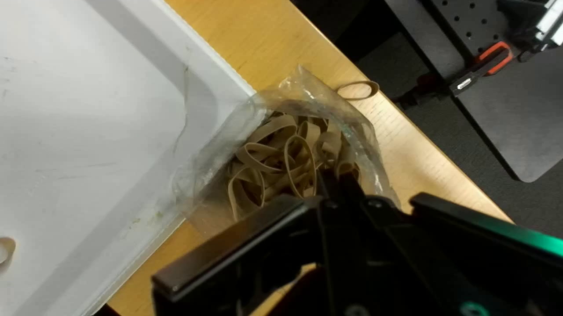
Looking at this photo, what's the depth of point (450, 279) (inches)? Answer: About 3 inches
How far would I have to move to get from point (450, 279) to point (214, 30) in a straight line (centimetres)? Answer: About 41 centimetres
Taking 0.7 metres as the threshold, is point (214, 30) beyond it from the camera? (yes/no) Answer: No
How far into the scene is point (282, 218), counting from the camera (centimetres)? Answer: About 11 centimetres
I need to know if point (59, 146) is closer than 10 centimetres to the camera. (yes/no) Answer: No
